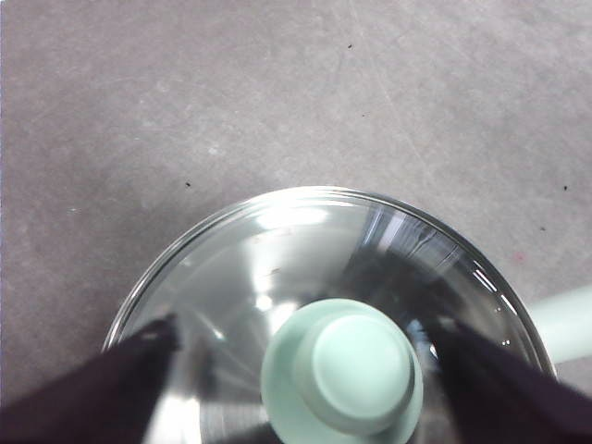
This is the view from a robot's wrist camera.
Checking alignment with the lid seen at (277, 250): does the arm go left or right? left
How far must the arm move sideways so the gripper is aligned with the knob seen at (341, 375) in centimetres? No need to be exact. right 1 cm
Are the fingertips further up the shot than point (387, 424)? yes
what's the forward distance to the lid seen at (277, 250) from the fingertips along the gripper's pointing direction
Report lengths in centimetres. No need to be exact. 5 cm
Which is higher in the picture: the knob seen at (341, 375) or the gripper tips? the gripper tips
